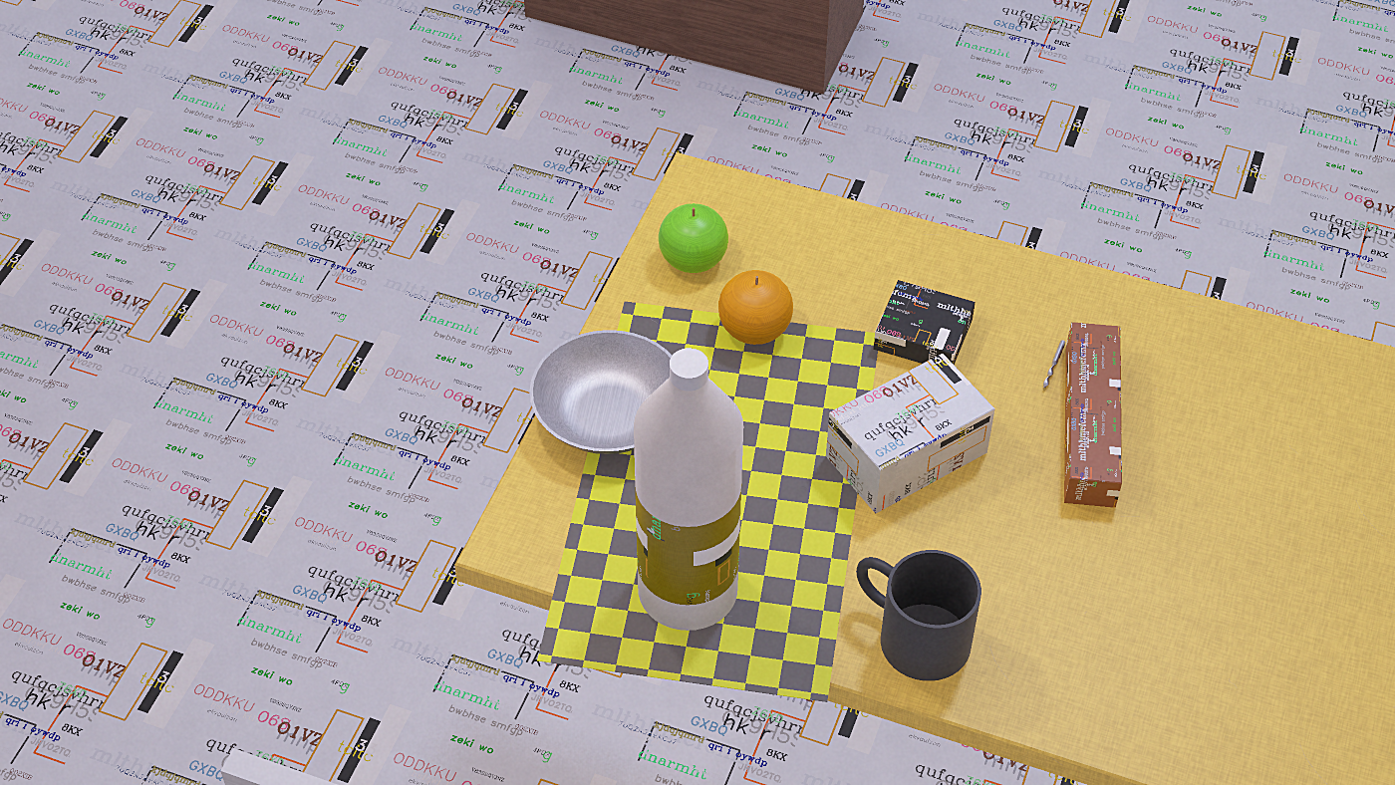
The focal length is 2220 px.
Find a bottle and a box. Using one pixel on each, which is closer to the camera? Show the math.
Bottle: pixel (688, 497), depth: about 177.9 cm
Box: pixel (909, 432), depth: about 198.5 cm
Depths: 177.9 < 198.5
Closer: bottle
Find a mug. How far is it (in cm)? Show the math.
Pixel: (929, 602)
Edge pixels: (915, 552), (931, 680)
Size in the image = sqrt((931 - 915)^2 + (680 - 552)^2) = 129 px
Physical size: about 11.0 cm
Depth = focal length * physical size / size in the image = 2220 * 11.0 / 129 = 189.3 cm
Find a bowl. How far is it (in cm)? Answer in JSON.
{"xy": [597, 389], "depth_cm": 209.5}
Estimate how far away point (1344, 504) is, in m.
2.02
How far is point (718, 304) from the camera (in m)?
2.12
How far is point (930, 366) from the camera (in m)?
2.03
